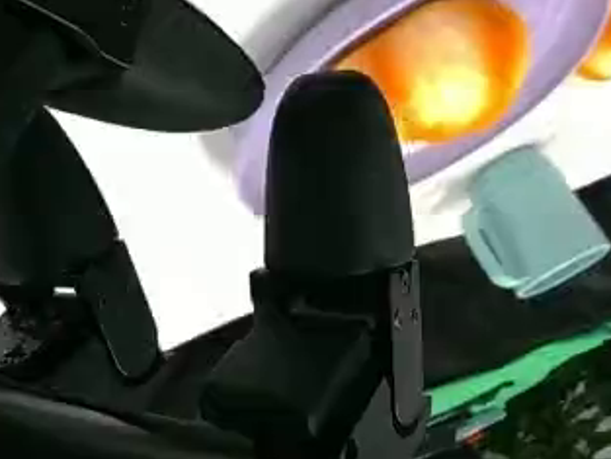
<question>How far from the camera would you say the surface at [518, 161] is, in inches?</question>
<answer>Maybe 22.6 inches.</answer>
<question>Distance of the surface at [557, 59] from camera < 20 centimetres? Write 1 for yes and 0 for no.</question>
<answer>0</answer>
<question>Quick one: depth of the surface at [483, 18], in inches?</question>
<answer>About 12.6 inches from the camera.</answer>
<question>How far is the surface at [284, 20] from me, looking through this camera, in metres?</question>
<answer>Close to 0.297 metres.</answer>
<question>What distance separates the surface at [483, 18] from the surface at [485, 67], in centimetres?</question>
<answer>They're about 2.0 centimetres apart.</answer>
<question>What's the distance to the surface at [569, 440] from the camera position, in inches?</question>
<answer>The camera is 167.2 inches from the surface at [569, 440].</answer>
